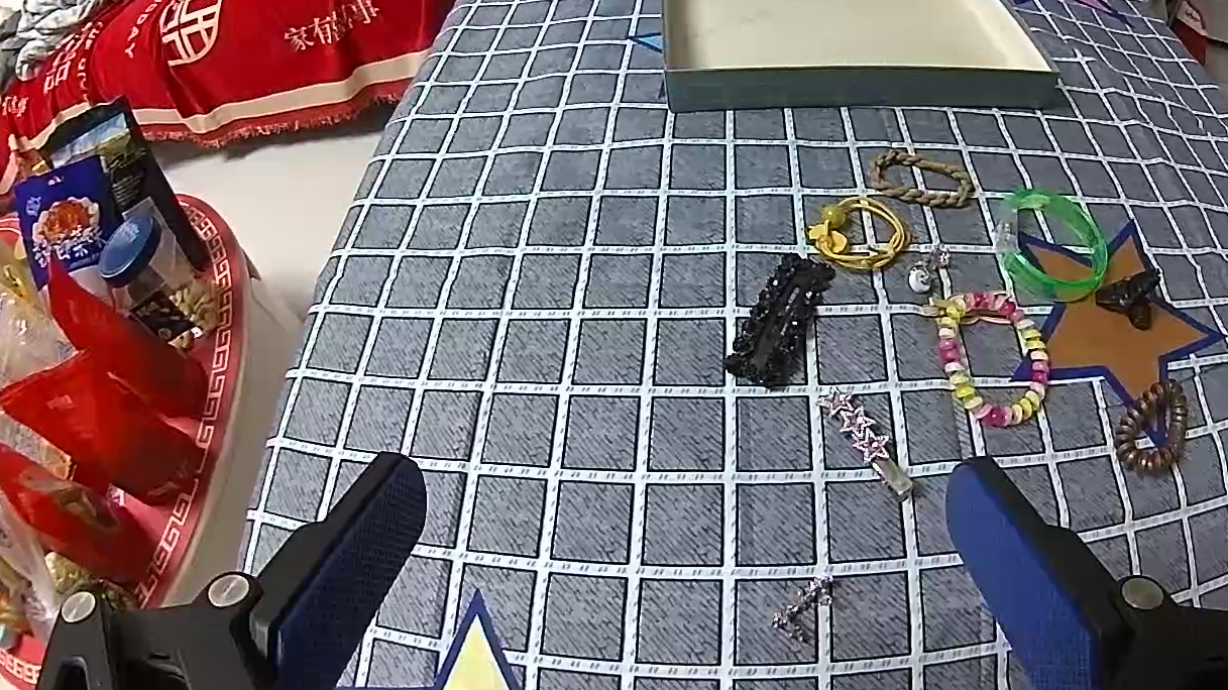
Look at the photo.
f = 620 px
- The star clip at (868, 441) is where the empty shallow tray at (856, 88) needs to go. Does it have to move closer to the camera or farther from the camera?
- closer
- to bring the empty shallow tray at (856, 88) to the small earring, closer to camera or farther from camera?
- closer
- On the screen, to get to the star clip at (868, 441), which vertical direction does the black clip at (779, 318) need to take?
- down
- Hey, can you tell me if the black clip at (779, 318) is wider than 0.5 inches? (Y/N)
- Y
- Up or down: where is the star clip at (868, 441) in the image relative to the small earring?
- up
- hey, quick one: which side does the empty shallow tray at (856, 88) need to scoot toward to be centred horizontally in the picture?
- left
